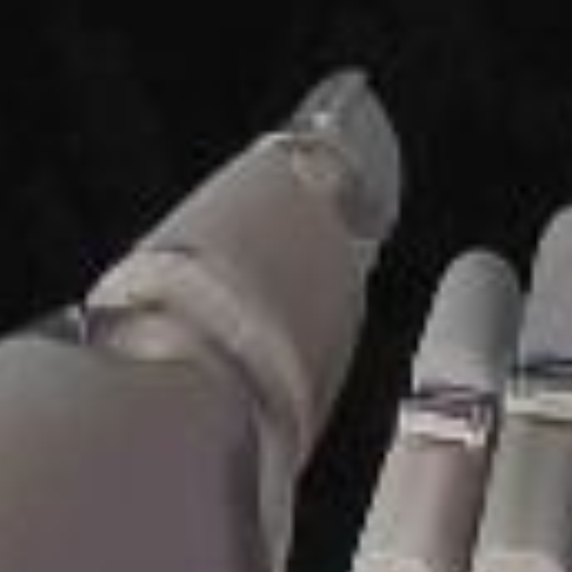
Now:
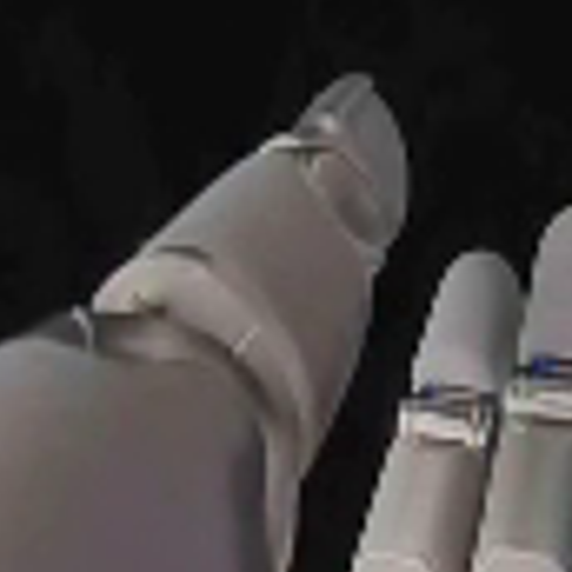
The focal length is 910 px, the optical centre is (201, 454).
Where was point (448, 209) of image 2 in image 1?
[446, 196]
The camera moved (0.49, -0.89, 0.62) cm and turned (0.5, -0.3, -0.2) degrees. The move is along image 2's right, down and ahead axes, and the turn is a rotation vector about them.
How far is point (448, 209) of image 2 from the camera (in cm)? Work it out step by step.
Same point in image 1: (446, 196)
Lens distortion: too large to triangulate
Depth ≈ 60.0 cm
